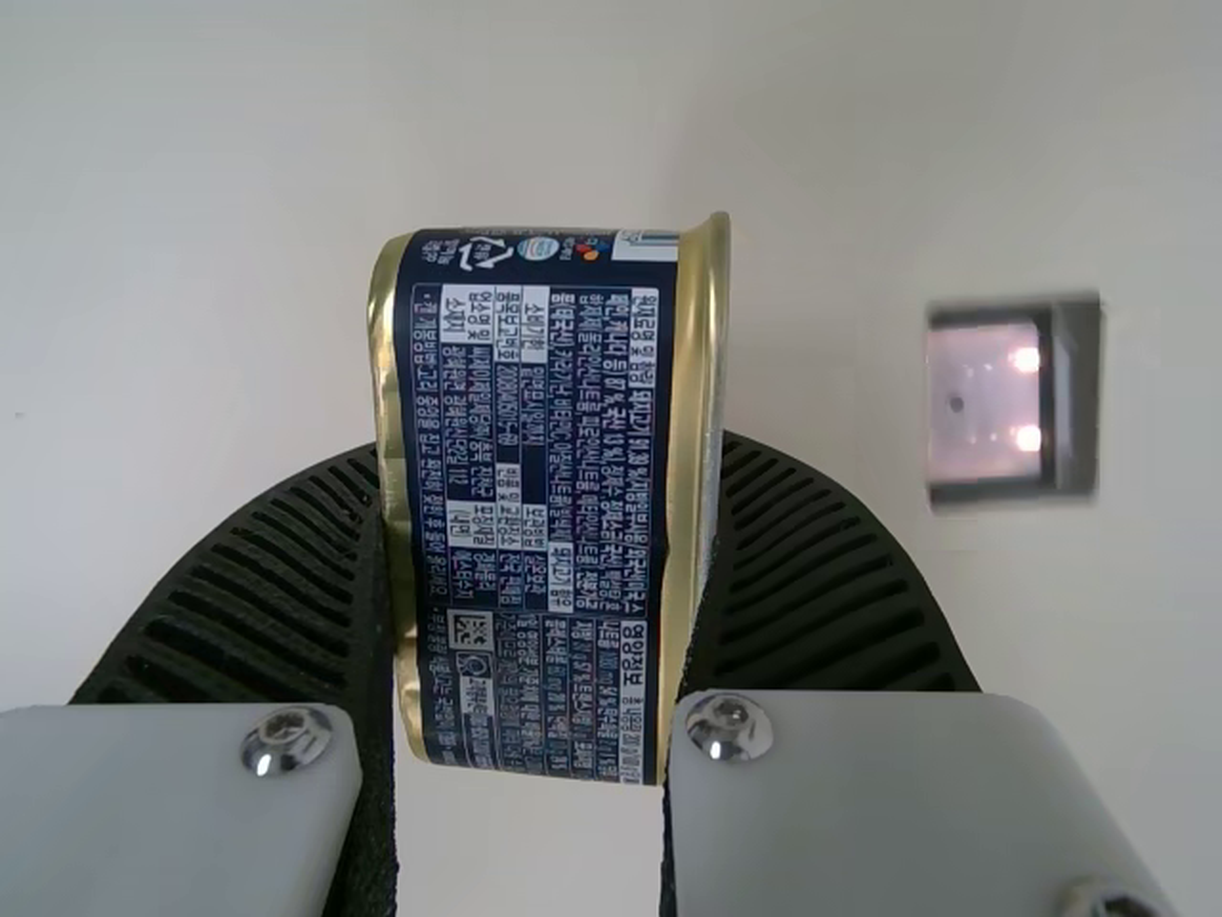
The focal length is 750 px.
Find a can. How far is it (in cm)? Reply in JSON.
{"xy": [548, 362], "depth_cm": 9.6}
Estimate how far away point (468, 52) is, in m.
0.21
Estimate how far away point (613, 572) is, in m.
0.10
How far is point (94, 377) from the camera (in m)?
0.22
